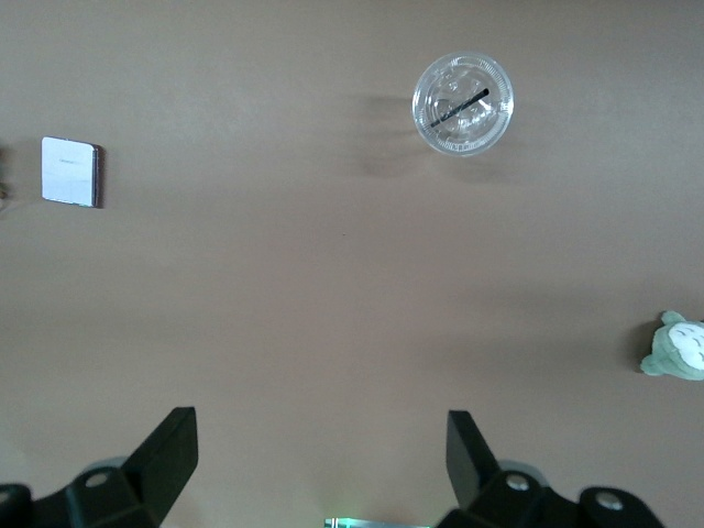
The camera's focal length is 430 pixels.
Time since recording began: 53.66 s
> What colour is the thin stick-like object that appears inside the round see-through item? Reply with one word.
Black
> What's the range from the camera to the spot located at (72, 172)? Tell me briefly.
Around 57.9 cm.
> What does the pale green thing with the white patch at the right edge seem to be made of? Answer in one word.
Fabric
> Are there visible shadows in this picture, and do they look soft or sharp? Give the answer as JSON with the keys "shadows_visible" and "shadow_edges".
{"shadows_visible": true, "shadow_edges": "soft"}
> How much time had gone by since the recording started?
53.66 s had passed
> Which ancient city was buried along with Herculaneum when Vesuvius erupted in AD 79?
The Roman city of Pompeii was buried in that eruption.
